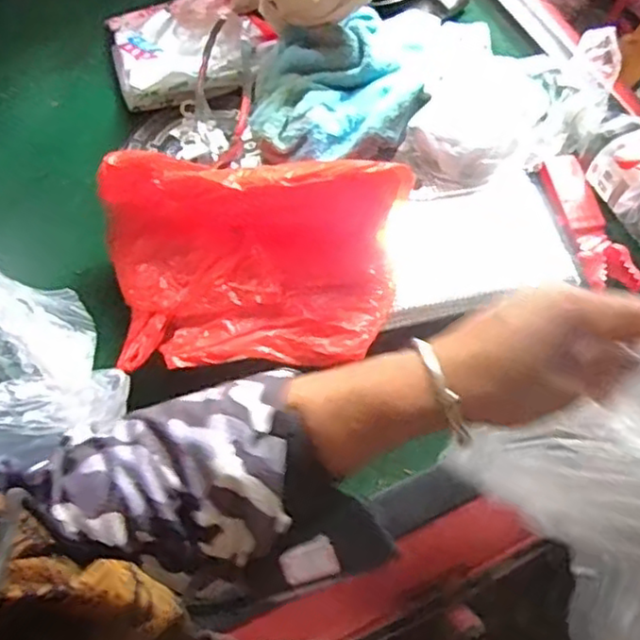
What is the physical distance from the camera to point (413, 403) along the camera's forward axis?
305mm

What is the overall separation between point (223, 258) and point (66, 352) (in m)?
0.151

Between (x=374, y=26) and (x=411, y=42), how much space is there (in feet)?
0.135

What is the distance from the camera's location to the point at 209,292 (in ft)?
1.880

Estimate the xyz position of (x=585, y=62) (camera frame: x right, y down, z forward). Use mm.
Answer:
(280, -271, 706)

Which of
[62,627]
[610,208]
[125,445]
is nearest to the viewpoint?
[62,627]

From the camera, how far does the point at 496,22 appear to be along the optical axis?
77.7cm

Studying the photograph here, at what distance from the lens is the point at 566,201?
0.652 m

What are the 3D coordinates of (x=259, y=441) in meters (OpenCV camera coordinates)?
(-0.027, 0.054, 0.299)

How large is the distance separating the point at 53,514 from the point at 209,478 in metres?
0.067

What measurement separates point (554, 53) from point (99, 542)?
663 millimetres

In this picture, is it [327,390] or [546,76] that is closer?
[327,390]

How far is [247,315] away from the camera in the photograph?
56.5 centimetres

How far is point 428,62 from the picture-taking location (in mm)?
661

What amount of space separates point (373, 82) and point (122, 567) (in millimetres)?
526

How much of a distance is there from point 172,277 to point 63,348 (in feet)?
0.368

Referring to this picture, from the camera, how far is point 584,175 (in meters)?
0.658

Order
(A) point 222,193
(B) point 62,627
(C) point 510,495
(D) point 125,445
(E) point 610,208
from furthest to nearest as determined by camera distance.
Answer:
(E) point 610,208 > (A) point 222,193 > (C) point 510,495 > (D) point 125,445 > (B) point 62,627

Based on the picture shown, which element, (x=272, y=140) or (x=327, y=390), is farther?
(x=272, y=140)

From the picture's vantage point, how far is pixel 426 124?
636mm

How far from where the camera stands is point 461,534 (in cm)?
53.5

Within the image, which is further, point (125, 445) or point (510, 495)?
point (510, 495)

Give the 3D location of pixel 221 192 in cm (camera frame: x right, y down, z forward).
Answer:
(-8.4, -10.9, 57.4)
